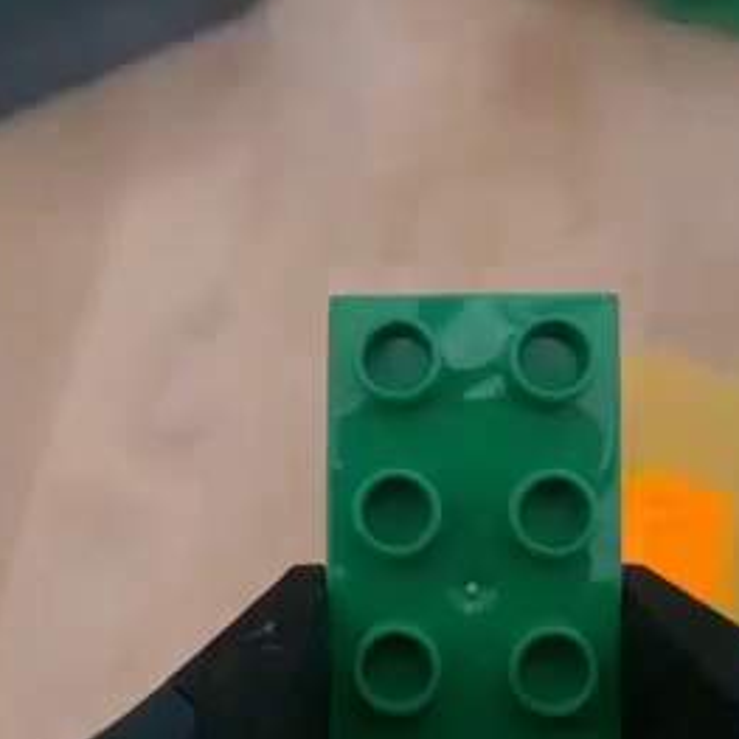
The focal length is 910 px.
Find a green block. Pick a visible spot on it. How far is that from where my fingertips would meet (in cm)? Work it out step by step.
Where the fingertips would meet: pixel (465, 626), depth ≈ 11.0 cm
Green block: pixel (476, 569), depth ≈ 9.6 cm
Forward = object depth - fingertip depth = 9.6 - 11.0 = -1.4 cm
Right of the fingertips ≈ 0.0 cm
Down from the fingertips ≈ -0.8 cm
Straight-line distance = √(forward² + right² + down²) = √((-1.4)² + 0.0² + (-0.8)²) = 1.6 cm
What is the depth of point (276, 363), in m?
0.295
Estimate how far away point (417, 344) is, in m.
0.101
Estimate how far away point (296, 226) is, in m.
0.324
